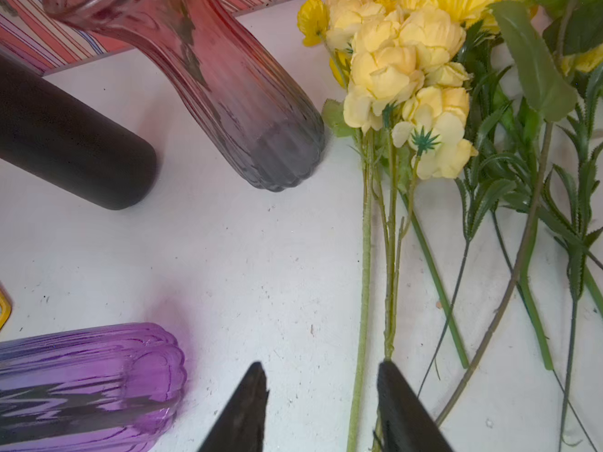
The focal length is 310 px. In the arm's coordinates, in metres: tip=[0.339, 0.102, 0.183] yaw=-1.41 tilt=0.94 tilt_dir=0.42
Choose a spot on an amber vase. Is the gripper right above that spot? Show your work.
Amber vase: pixel (200, 48)
Going straight down, the gripper lands at: (391, 366)
Error right in the image: about -0.090 m
Error up in the image: about 0.178 m
Image right, in the arm's axes = (cos(yaw), sin(yaw)) = (cos(-1.41), sin(-1.41)) = (0.160, -0.987)
Image up, in the arm's axes = (-sin(yaw), cos(yaw)) = (0.987, 0.160)
Move = error right * image right + error up * image up = -0.090 * (0.160, -0.987) + 0.178 * (0.987, 0.160) = (0.161, 0.117) m
Goal = tip + move = (0.339, 0.102) + (0.161, 0.117) = (0.500, 0.219) m
Distance to move = sqrt(0.161^2 + 0.117^2) = 0.199 m
Lined up (within 0.02 m)? 0.199 >= 0.02, so no
